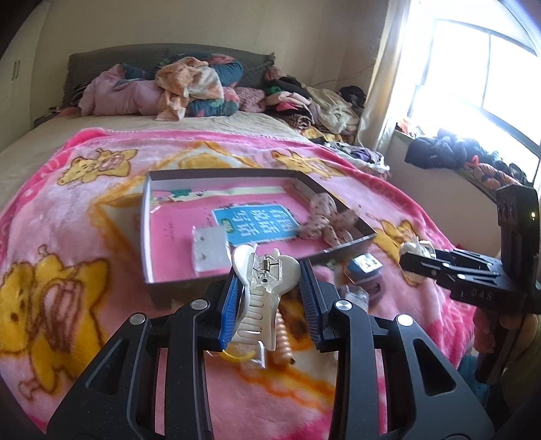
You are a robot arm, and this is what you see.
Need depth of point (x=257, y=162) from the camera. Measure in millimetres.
about 548 mm

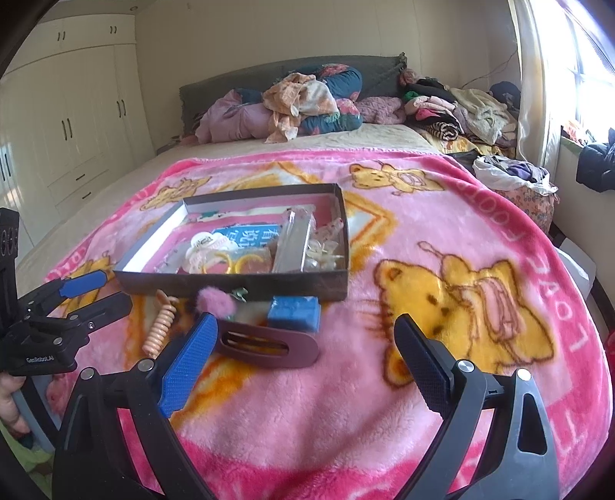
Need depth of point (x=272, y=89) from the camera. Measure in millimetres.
about 1084 mm

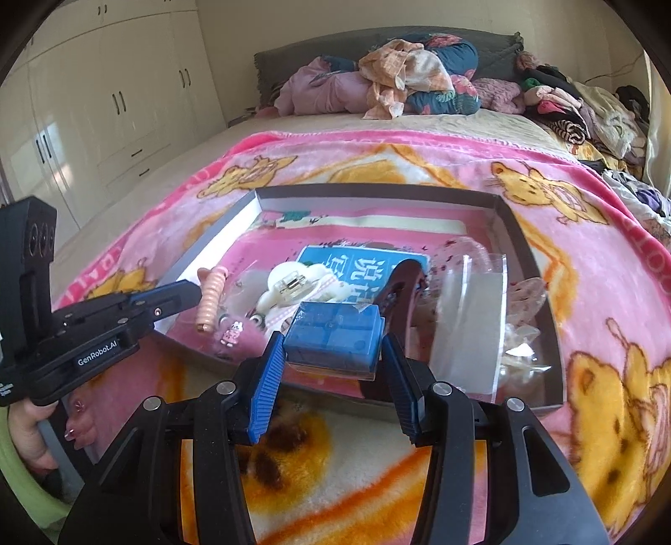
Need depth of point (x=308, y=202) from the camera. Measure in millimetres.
about 310 mm

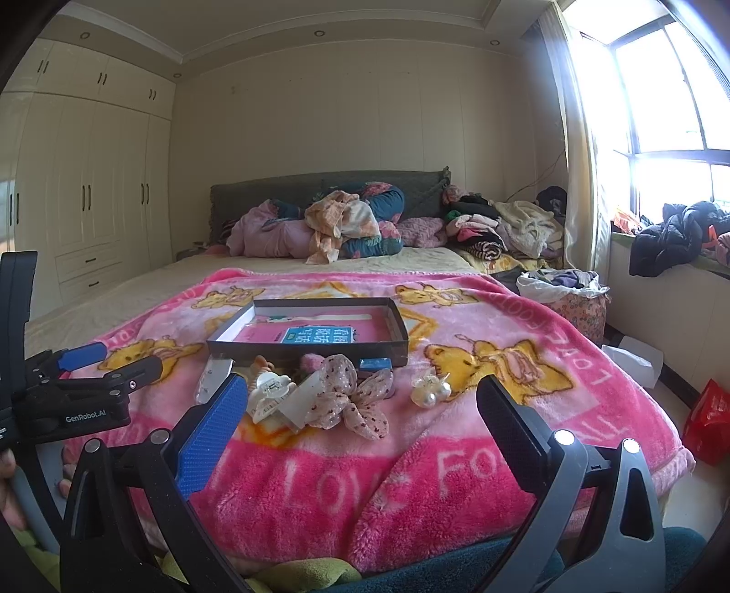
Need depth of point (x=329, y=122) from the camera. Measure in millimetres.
about 2222 mm

